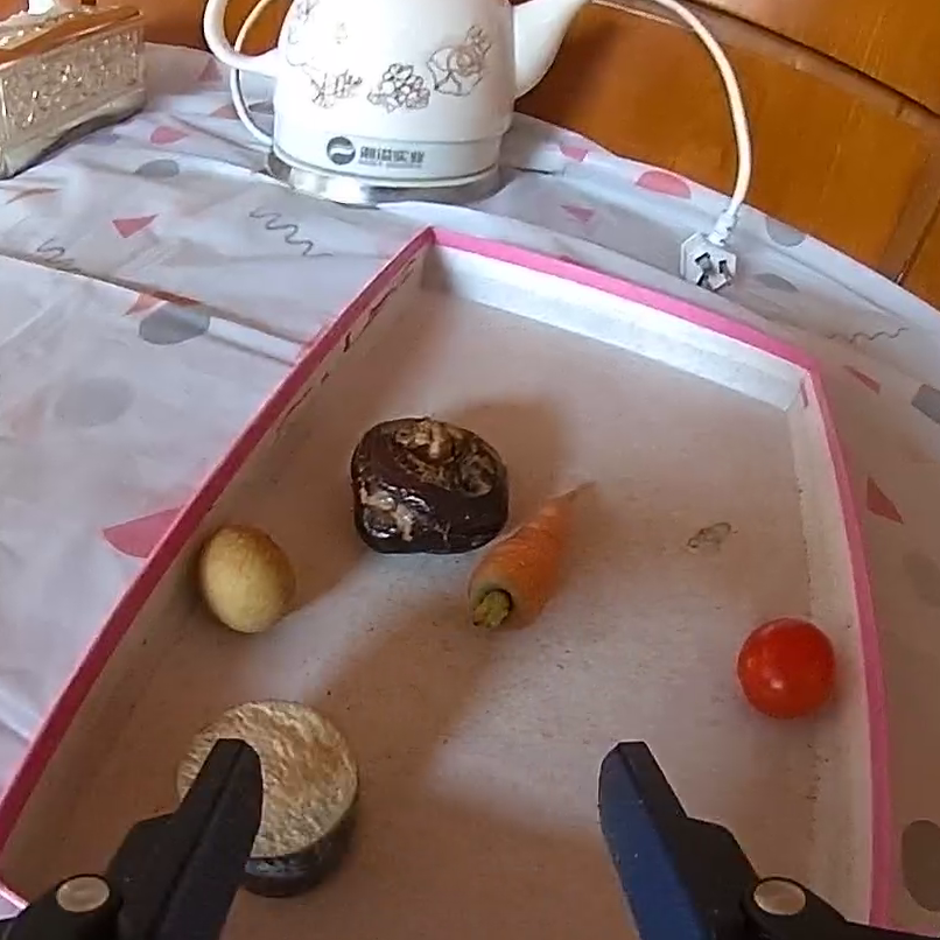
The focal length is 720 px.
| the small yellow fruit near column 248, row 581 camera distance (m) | 0.167 |
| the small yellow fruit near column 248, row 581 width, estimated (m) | 0.026 |
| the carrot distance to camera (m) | 0.184 |
